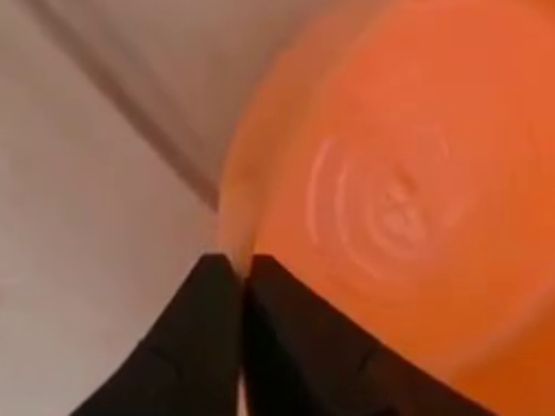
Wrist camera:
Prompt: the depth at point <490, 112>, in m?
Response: 0.161m

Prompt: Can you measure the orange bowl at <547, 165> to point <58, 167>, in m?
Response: 0.110m

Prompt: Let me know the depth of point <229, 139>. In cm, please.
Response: 16.0cm

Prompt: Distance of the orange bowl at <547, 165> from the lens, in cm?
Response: 17.0cm

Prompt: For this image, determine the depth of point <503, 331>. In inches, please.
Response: 7.0in

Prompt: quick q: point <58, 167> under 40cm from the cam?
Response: yes

